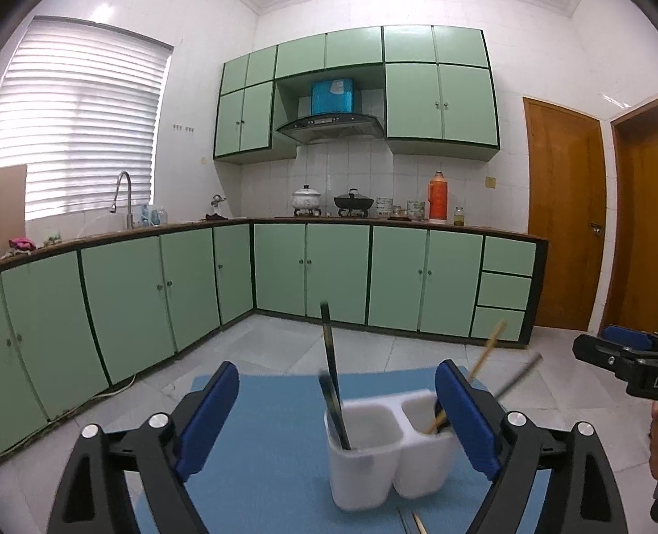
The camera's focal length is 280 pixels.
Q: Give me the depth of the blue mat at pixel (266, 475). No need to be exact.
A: about 1 ft
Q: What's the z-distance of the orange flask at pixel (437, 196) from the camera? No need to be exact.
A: about 5 ft
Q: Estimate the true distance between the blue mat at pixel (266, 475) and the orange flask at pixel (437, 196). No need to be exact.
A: about 6 ft
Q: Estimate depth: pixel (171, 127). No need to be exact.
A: about 6 ft
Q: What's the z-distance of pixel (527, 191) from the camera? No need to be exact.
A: about 6 ft
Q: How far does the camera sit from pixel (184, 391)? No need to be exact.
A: about 4 ft
